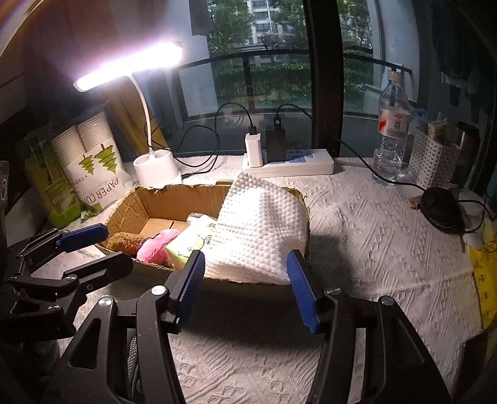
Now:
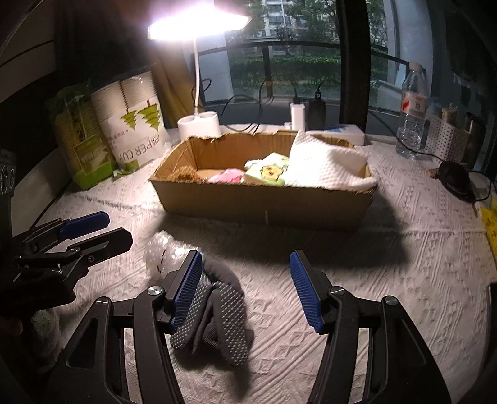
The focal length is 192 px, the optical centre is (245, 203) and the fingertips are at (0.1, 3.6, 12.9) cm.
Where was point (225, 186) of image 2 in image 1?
[142, 265]
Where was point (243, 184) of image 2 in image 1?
[155, 266]
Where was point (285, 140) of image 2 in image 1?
[225, 191]
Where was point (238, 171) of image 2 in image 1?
[173, 231]
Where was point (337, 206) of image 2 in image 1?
[259, 294]
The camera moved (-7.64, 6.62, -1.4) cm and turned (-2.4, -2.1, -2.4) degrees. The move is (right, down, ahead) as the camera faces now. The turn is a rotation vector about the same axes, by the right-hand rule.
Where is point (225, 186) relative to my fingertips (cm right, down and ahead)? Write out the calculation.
Match in image 1: (142, 265)
Lens distortion: too large to triangulate
Depth: about 18.8 cm
Right of the camera = (x - centre x) * depth / focal length = (225 - 245) * 18.8 / 192 = -2.0 cm
Down from the camera = (y - centre y) * depth / focal length = (186 - 203) * 18.8 / 192 = -1.7 cm
From the fingertips = (right, down, depth) - fingertips = (-2.0, -1.7, 18.8) - (0.1, 3.6, 12.9) = (-2.1, -5.3, 5.9) cm
Between the fingers? no
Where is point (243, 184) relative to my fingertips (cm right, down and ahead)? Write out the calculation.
Match in image 1: (155, 266)
Lens distortion: too large to triangulate
Depth: about 18.0 cm
Right of the camera = (x - centre x) * depth / focal length = (243 - 245) * 18.0 / 192 = -0.2 cm
Down from the camera = (y - centre y) * depth / focal length = (184 - 203) * 18.0 / 192 = -1.8 cm
From the fingertips = (right, down, depth) - fingertips = (-0.2, -1.8, 18.0) - (0.1, 3.6, 12.9) = (-0.3, -5.4, 5.1) cm
Between the fingers? no
